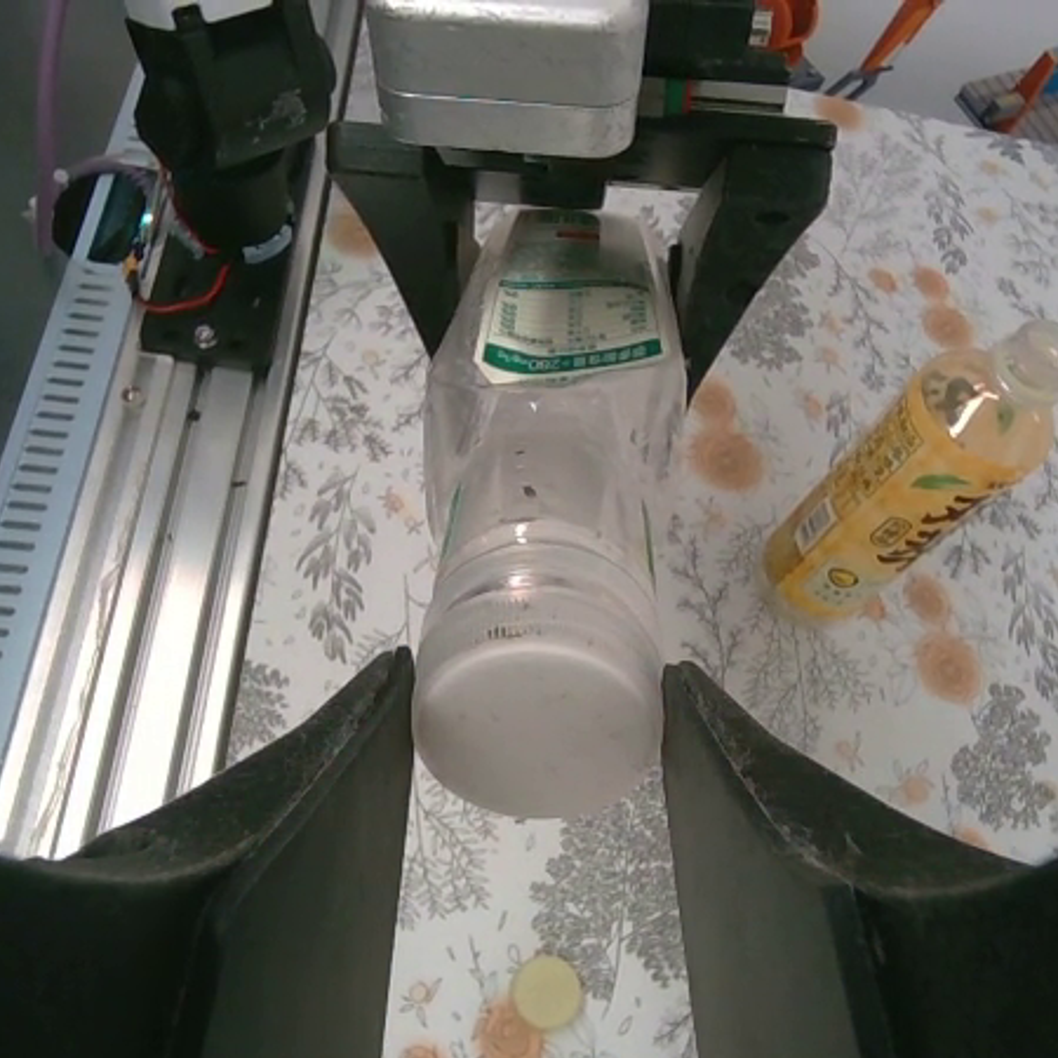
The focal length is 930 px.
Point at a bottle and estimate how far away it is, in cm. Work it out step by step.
Position in the image: (965, 433)
Edge pixels: (882, 416), (962, 518)
Size in pixels = sqrt((962 - 882)^2 + (518 - 416)^2) = 130 px
Physical size: about 5.5 cm
Distance = focal length * physical size / size in pixels = 930 * 5.5 / 130 = 39.3 cm
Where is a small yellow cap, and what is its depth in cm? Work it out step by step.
Position in the image: (548, 988)
Edge pixels: (531, 961), (563, 1024)
Size in pixels = sqrt((563 - 531)^2 + (1024 - 961)^2) = 71 px
Physical size: about 2.9 cm
Distance = focal length * physical size / size in pixels = 930 * 2.9 / 71 = 38.0 cm
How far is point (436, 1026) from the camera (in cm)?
38.9
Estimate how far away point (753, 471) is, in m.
0.554
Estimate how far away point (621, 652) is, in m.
0.139
